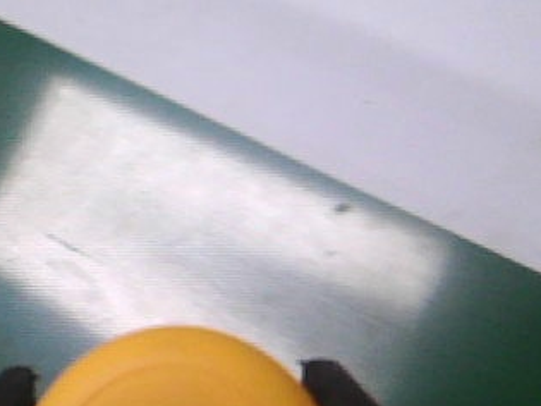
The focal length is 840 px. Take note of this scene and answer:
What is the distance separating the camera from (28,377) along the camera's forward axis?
11.0 centimetres

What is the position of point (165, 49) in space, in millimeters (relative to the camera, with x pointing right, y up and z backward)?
(-41, 60, -329)

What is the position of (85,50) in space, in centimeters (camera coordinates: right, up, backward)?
(-7.4, 6.1, -33.2)

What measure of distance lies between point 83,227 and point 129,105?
3.8 centimetres

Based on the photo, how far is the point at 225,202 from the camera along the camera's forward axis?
0.23 metres

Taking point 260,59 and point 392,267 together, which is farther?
point 260,59

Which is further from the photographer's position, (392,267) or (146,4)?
(146,4)

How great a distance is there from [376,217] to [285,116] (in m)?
0.10

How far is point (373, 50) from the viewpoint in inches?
12.68

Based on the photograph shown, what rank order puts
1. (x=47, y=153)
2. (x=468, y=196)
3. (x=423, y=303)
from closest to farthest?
(x=423, y=303), (x=47, y=153), (x=468, y=196)

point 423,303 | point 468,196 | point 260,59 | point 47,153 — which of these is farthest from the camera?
point 260,59

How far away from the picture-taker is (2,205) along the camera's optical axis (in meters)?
0.24

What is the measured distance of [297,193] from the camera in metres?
0.23

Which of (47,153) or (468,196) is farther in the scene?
(468,196)

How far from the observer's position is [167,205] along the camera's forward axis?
23.6 centimetres

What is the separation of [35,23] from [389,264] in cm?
19.2

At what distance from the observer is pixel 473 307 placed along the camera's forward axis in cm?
22.1

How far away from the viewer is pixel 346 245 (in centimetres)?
22.8

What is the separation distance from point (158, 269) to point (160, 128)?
41 mm

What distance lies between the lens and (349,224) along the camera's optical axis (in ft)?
0.75

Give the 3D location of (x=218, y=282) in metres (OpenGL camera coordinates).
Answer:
(-0.014, -0.022, -0.229)

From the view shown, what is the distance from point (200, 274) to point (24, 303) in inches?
1.99

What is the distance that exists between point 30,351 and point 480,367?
11.8cm
